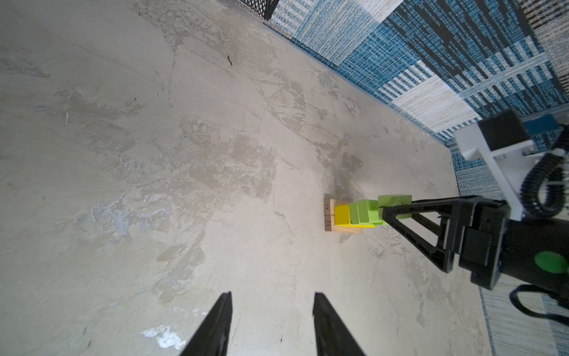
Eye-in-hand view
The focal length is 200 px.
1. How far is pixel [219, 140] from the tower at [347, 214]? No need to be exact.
22 cm
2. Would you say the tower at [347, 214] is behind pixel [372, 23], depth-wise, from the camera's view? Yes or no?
no
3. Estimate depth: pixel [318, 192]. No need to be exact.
34 cm
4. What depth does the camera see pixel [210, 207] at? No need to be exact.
25 cm
